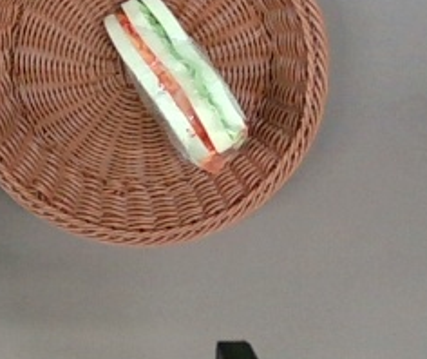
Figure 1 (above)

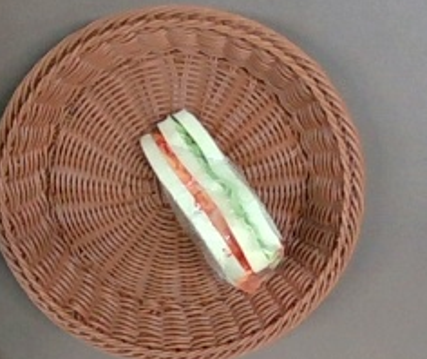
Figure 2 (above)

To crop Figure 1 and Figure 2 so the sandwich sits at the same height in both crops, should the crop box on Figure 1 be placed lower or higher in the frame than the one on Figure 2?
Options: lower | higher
higher
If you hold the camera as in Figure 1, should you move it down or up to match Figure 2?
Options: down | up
up
